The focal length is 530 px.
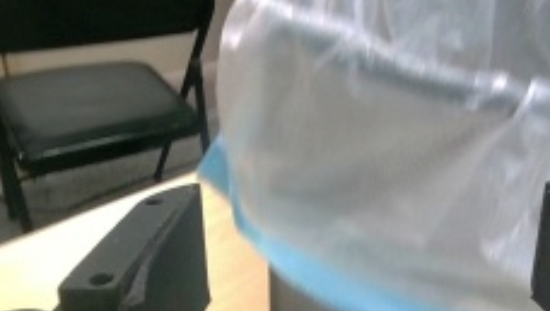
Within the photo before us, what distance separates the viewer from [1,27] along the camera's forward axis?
94.0cm

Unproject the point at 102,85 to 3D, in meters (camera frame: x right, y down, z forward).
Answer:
(-0.409, -0.165, 1.304)

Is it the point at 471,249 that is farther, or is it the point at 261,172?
the point at 261,172

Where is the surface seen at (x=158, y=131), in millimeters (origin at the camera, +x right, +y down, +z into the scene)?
(-256, -52, 1196)

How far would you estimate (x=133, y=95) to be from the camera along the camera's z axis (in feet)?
4.202

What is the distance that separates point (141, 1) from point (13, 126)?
14.88 inches

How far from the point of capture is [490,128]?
0.163m

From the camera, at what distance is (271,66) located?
0.694 ft

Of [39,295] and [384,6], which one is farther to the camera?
[39,295]

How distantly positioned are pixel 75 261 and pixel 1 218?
1.180 metres

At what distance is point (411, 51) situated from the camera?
0.363m

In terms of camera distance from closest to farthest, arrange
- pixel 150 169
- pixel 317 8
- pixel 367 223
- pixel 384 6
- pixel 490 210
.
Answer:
pixel 490 210 < pixel 367 223 < pixel 317 8 < pixel 384 6 < pixel 150 169

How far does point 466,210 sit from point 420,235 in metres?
0.022

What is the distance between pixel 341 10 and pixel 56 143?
90.0cm

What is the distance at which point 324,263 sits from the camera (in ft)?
0.713

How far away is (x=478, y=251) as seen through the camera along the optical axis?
0.543 ft

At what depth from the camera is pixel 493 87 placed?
0.162m

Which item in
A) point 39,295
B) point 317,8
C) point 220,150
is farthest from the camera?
point 39,295

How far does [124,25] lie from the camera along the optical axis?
1058mm

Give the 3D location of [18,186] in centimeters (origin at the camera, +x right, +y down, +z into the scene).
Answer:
(-54.9, 6.9, 117.2)

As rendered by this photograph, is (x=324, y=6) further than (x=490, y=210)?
Yes

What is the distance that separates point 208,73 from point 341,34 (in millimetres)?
1810

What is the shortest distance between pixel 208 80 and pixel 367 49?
5.896 feet
